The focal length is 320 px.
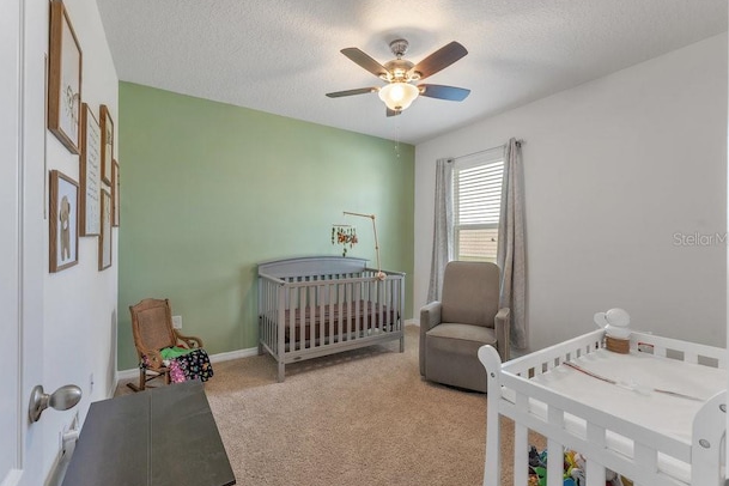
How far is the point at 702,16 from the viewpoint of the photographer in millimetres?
1814

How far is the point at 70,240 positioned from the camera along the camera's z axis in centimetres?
119

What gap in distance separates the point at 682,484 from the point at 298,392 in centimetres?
220

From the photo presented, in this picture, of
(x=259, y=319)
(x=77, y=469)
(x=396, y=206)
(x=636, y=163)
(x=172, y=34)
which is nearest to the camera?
(x=77, y=469)

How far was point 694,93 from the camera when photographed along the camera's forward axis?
2.08 meters

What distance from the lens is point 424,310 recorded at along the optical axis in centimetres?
281

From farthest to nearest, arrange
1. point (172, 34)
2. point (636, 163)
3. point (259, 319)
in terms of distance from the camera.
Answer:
point (259, 319), point (636, 163), point (172, 34)

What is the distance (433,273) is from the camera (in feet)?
12.8

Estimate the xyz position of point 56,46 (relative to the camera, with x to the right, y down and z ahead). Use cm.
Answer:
(-99, -63, 101)

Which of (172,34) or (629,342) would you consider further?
(172,34)

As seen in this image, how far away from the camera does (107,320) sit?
6.98ft

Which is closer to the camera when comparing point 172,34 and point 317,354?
point 172,34

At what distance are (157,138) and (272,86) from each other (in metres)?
1.10

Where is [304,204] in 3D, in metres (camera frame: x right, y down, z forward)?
(-0.66, -0.44, 3.53)

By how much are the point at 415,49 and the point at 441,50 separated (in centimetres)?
53

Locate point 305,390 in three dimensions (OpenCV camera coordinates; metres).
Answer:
(-0.46, 1.16, 2.52)

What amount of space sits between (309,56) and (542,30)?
1.51m

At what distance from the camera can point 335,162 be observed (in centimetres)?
374

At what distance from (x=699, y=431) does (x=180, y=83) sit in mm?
3485

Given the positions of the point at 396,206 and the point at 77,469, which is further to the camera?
the point at 396,206

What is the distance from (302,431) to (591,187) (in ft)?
9.28

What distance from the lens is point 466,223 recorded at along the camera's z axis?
373 centimetres

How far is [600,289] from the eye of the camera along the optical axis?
256 cm
